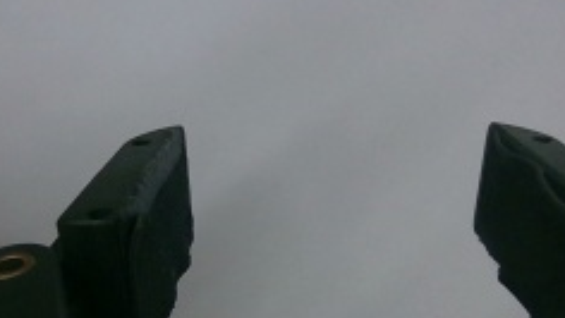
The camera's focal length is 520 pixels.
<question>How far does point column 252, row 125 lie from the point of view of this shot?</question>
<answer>About 9.2 in</answer>
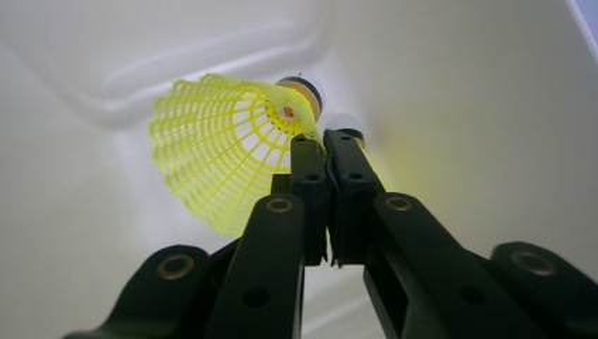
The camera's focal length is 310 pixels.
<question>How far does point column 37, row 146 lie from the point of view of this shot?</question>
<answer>About 7.5 in</answer>
